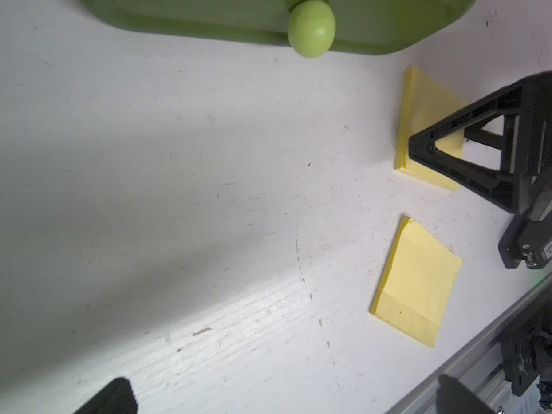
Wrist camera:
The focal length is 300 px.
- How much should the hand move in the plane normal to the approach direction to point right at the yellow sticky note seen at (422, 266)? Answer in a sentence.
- Shift 10.7 cm to the right and 5.2 cm down.
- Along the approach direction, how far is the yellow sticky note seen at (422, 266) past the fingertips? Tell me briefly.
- Estimated 14.2 cm.
